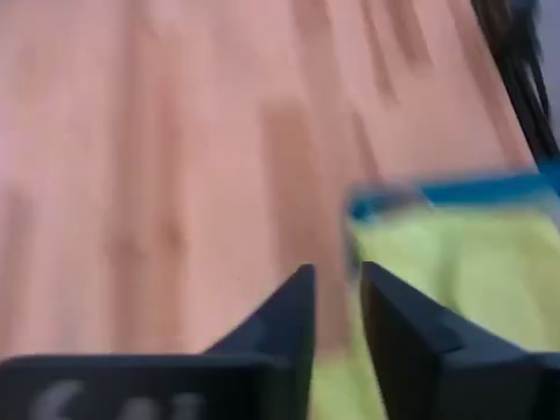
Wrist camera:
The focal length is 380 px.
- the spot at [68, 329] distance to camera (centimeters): 34.3
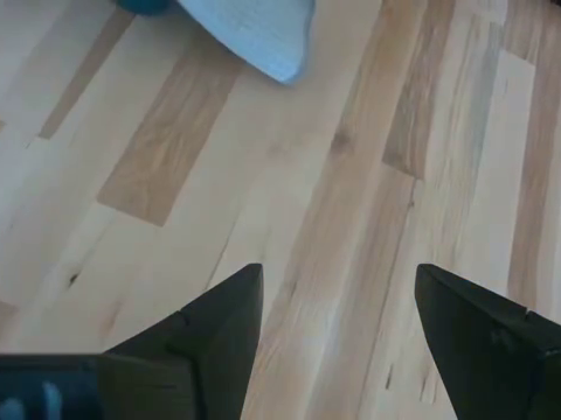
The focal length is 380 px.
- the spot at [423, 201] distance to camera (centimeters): 30.1
